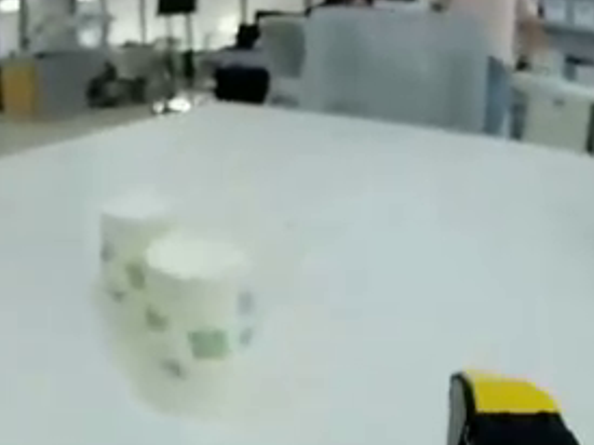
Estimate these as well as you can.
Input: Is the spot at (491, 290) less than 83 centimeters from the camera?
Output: Yes.
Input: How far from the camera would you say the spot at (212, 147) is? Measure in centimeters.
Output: 73.3
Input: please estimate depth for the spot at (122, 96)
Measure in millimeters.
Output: 5255
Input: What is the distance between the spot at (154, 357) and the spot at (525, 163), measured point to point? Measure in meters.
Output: 0.719
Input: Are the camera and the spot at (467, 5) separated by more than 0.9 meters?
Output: Yes.
